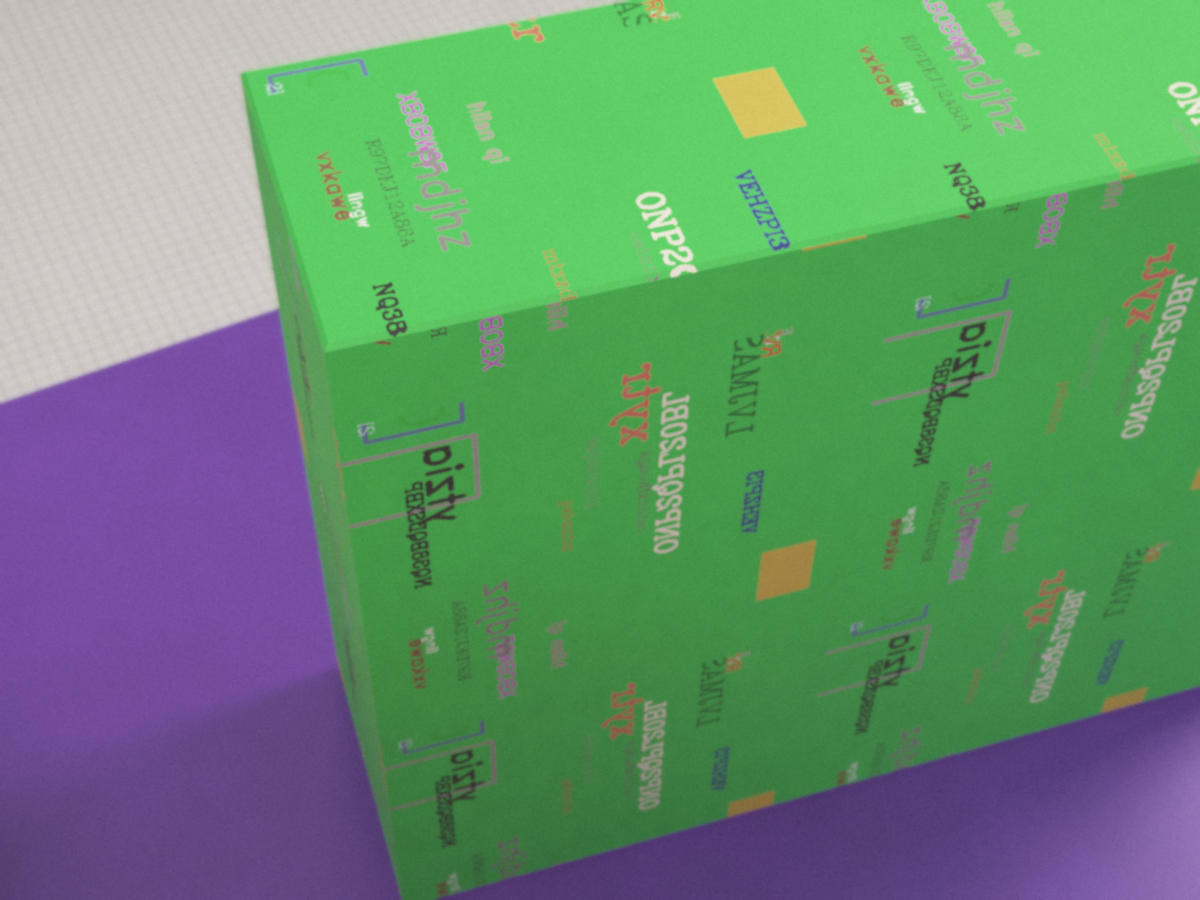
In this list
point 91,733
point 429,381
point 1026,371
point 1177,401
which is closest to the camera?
point 429,381

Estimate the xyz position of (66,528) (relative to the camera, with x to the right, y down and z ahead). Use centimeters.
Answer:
(-12.4, 1.8, 44.6)

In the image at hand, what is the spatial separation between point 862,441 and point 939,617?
0.06 meters

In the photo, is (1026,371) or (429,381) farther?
(1026,371)

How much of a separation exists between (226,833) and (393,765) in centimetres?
7.0

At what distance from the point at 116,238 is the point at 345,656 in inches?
43.00

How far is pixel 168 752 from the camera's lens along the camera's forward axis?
0.41 meters

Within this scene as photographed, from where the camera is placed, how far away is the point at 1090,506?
350mm

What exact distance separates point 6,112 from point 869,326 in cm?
133.5

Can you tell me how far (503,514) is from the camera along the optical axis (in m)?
0.30

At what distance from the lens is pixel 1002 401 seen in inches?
12.45

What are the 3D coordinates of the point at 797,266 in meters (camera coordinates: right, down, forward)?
(0.028, -0.026, 0.275)

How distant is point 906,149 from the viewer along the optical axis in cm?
28.5

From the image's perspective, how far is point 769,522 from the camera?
32.2 cm

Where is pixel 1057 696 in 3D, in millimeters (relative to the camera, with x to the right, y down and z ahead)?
(96, 52, 404)

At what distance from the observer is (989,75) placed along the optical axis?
0.30 metres

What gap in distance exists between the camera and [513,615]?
1.048 ft

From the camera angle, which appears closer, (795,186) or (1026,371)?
(795,186)

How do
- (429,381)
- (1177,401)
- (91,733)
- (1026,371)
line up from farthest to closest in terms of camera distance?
(91,733), (1177,401), (1026,371), (429,381)

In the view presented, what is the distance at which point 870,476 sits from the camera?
321 millimetres

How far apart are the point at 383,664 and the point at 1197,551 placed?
0.537ft

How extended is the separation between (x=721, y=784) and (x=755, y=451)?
0.11m
